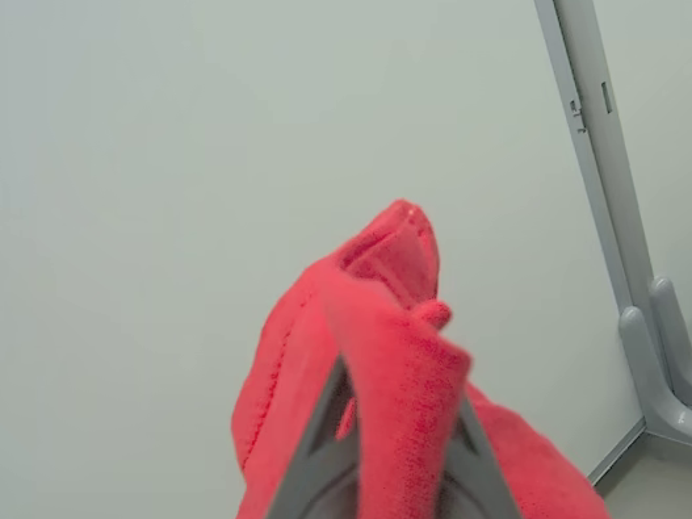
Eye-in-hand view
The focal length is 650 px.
Looking through the camera, the point at (263, 33) is about fifty centimetres away.
The actual distance between the point at (139, 181) and the point at (575, 402) is close to fifty-five centimetres.
The point at (465, 248) is at a depth of sixty-three centimetres.
distance from the point at (263, 33) to the point at (465, 248) is roughly twenty-seven centimetres
Measured point to point, the point at (49, 314) and the point at (528, 19) are fifty-two centimetres apart.
In camera coordinates, the point at (528, 19) has a depth of sixty-five centimetres.
From the camera's viewpoint, the farther of the point at (669, 304) and the point at (139, 181) is the point at (669, 304).
